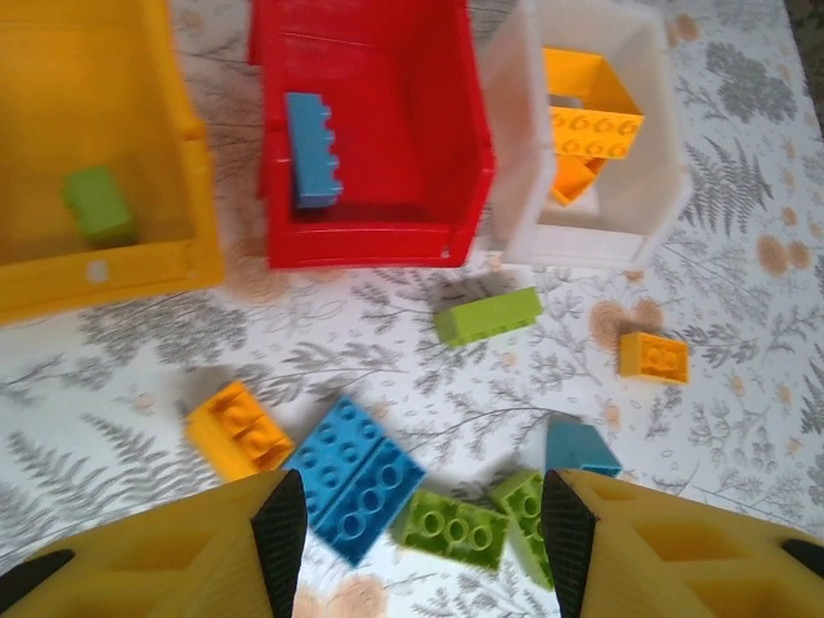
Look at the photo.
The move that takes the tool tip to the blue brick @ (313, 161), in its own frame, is 6.1 centimeters to the left, 2.4 centimeters up and 22.1 centimeters forward.
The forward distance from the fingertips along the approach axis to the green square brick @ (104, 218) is 16.4 centimeters.
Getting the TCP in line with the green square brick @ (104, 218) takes 15.2 centimeters to the left and 0.7 centimeters up.
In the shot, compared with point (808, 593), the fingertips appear higher.
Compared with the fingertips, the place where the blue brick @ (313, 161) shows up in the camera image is higher.
